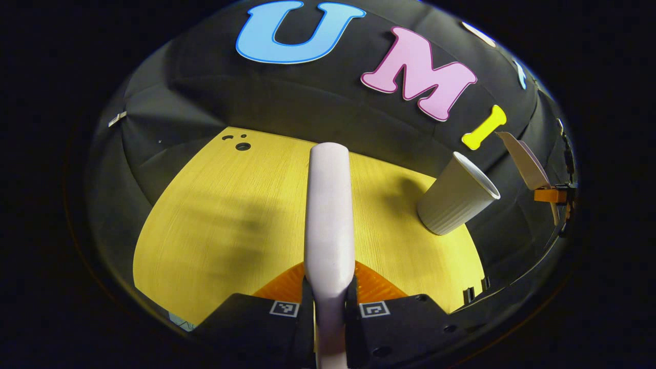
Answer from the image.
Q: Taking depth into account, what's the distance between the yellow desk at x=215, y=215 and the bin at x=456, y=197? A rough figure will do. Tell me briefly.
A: roughly 628 millimetres
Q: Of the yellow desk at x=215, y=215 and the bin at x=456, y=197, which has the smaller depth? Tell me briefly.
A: The yellow desk is closer to the camera.
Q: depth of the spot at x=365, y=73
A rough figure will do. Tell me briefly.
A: Its depth is about 341 millimetres.
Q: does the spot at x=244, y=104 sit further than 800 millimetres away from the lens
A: no
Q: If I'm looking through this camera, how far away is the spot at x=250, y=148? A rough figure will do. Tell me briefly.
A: 506 millimetres.
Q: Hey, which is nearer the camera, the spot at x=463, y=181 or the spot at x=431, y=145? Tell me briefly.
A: That would be the spot at x=463, y=181.
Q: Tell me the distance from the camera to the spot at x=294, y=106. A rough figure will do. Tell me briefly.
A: Roughly 472 millimetres.
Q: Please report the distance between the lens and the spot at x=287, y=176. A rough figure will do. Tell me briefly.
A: Approximately 460 millimetres.
